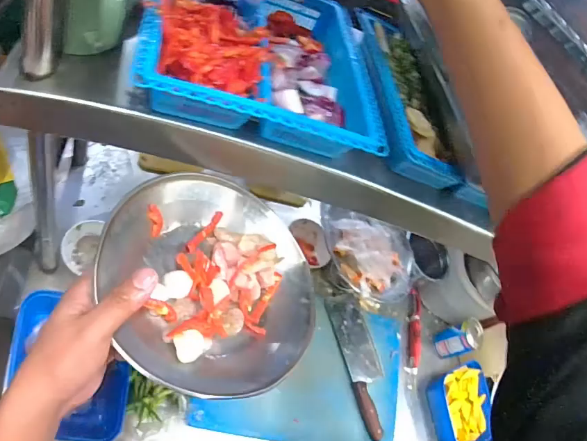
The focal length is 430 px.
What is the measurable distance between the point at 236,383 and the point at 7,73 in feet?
1.108

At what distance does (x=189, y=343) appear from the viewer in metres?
0.320

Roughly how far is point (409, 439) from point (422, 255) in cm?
41.3

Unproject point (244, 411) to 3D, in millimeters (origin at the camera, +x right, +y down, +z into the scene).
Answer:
(-76, 328, 685)

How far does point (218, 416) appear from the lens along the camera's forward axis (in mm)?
661

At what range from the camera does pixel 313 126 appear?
0.352 m

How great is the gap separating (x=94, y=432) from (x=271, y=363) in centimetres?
32.3

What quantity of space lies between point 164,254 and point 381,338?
2.183 feet

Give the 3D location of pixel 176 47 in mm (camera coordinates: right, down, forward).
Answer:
(-94, -152, 341)

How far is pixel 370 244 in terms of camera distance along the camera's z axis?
2.587 feet

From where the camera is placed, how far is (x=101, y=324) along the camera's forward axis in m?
0.264

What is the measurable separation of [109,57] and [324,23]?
268 millimetres

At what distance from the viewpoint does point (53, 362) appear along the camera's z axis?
0.244 meters

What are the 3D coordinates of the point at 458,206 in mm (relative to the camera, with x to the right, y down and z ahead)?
(207, -22, 509)

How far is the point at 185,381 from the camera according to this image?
31.4 centimetres

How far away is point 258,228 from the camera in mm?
417

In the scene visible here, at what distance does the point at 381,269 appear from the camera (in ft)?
2.623
